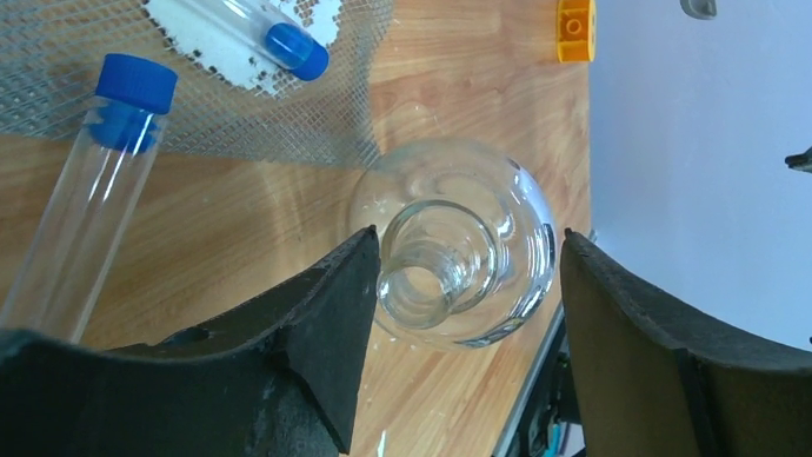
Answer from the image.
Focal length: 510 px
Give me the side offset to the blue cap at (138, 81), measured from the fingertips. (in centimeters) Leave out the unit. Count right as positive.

-6.2

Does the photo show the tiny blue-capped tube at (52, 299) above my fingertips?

no

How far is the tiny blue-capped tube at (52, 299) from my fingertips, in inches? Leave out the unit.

3.8

